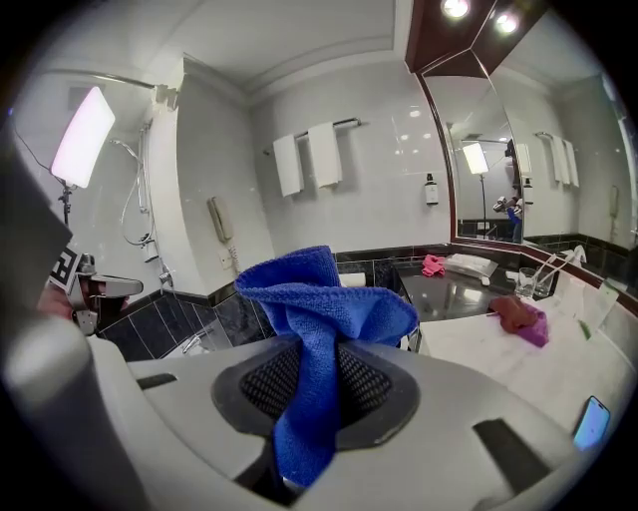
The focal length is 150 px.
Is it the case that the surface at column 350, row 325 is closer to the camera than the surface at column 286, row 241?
yep
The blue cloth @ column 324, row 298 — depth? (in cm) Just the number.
8.4
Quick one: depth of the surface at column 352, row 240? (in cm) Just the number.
88.6
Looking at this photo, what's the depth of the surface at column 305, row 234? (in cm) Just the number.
96.2
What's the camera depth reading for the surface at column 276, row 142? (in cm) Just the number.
74.8
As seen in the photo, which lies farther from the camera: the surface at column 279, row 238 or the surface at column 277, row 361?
surface at column 279, row 238
